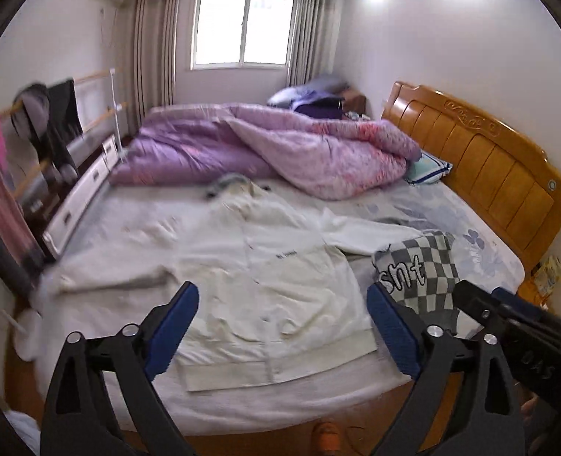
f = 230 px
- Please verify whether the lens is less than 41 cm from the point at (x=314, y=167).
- no
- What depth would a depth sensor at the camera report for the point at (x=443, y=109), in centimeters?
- Looking through the camera, the point at (x=443, y=109) is about 105.6 cm away.
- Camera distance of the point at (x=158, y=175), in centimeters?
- The range from the camera to the point at (x=158, y=175) is 78.7 cm.
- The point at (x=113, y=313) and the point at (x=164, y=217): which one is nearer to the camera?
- In the comparison between the point at (x=113, y=313) and the point at (x=164, y=217), the closer to the camera is the point at (x=113, y=313).
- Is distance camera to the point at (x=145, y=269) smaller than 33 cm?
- no
